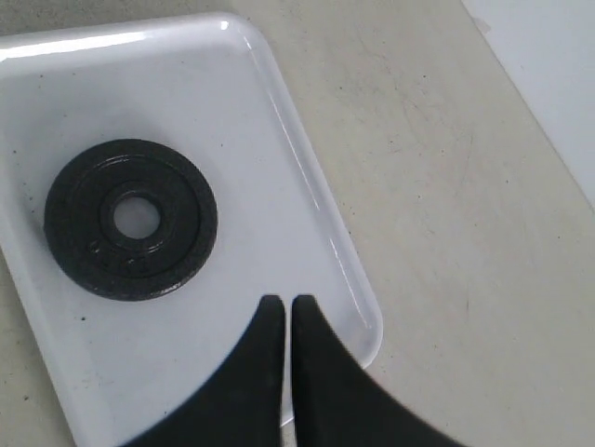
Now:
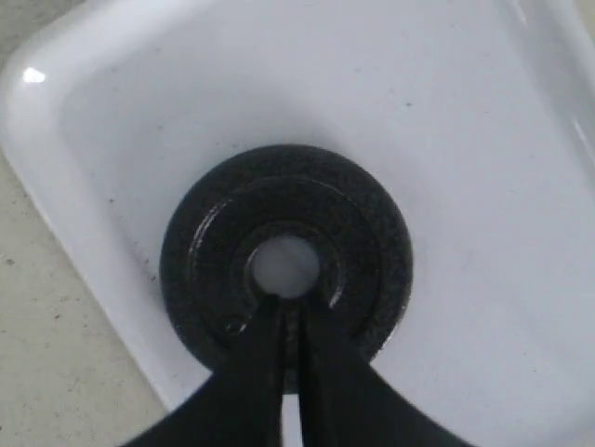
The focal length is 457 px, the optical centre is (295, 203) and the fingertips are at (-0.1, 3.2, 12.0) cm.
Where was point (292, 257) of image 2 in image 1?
[140, 214]
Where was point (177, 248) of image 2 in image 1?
[66, 182]
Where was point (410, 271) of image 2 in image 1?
[215, 226]
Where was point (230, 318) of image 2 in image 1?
[93, 239]
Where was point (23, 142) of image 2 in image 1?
out of view
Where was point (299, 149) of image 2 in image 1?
[160, 144]
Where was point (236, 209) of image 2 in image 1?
[113, 169]
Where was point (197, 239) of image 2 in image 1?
[82, 181]
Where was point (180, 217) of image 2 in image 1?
[73, 165]
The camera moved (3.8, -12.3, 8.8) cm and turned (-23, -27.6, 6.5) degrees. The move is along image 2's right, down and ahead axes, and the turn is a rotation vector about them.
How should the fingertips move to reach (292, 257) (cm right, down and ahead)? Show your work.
Match in image 1: (140, 214)
Lens distortion: small
Corrected for the turn = (140, 214) rotated by (23, 27.6, -6.5) degrees = (357, 28)
Parallax in y = 28 − 257 = -229 px
Pixels from centre = 28 − 203 = -175 px
Depth = (focal length × move down − pixels from centre × move ahead) / parallax = (457 × (-12.3) − (-175) × 8.8) / (-229) = (-5621.1 − (-1540)) / (-229) = -4081.1 / (-229) = 17.8 cm
Right of the camera = (x − centre x) × depth / focal length = (292 − 295) × 17.8 / 457 = -0.1 cm
Down from the camera = (y − centre y) × depth / focal length = (257 − 203) × 17.8 / 457 = 2.1 cm
From the fingertips = (right, down, depth) − fingertips = (-0.1, 2.1, 17.8) − (-0.1, 3.2, 12.0) = (0.0, -1.1, 5.8) cm
Between the fingers? no
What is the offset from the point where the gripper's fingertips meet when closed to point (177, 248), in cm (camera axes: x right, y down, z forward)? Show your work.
Match in image 1: (66, 182)
Lens distortion: small
Corrected for the turn = (66, 182) rotated by (23, 27.6, -6.5) degrees = (285, 9)
Parallax in y = 9 − 248 = -239 px
Pixels from centre = 9 − 203 = -194 px
Depth = (focal length × move down − pixels from centre × move ahead) / parallax = (457 × (-12.3) − (-194) × 8.8) / (-239) = (-5621.1 − (-1707.2)) / (-239) = -3913.9 / (-239) = 16.4 cm
Right of the camera = (x − centre x) × depth / focal length = (177 − 295) × 16.4 / 457 = -4.2 cm
Down from the camera = (y − centre y) × depth / focal length = (248 − 203) × 16.4 / 457 = 1.6 cm
From the fingertips = (right, down, depth) − fingertips = (-4.2, 1.6, 16.4) − (-0.1, 3.2, 12.0) = (-4.1, -1.6, 4.4) cm
Between the fingers? no
